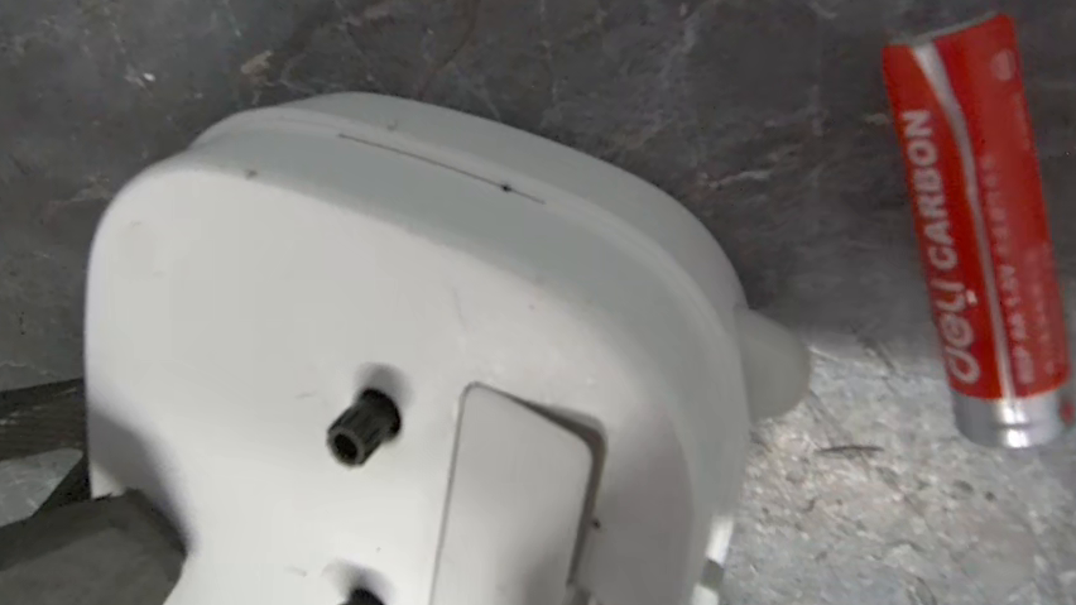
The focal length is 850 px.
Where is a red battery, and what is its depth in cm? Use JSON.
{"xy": [981, 246], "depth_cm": 9.6}
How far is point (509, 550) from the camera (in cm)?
10.3
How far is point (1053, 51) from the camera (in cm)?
9.9
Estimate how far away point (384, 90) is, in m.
0.133
